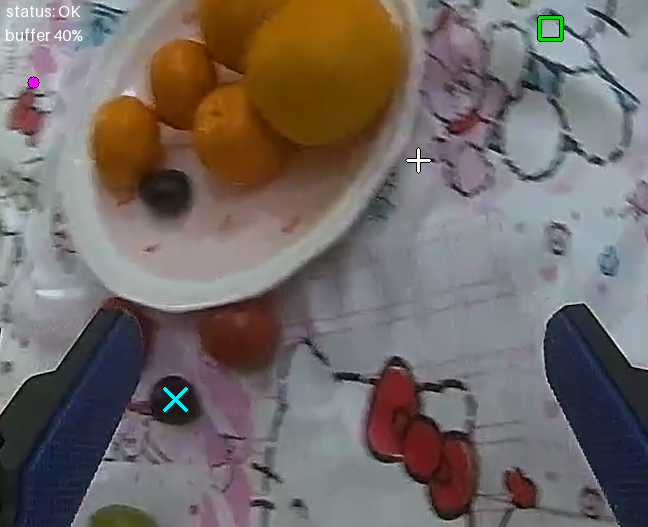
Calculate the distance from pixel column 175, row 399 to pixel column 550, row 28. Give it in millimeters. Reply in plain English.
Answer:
I'd say 213 mm.
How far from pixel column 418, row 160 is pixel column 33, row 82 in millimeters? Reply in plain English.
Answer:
The distance is about 277 mm.
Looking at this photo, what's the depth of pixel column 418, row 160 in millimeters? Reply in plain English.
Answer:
It's 217 mm away.
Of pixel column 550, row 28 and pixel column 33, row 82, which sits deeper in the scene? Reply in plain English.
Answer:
Farther: pixel column 33, row 82
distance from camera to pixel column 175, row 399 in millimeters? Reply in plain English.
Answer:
250 mm or so.
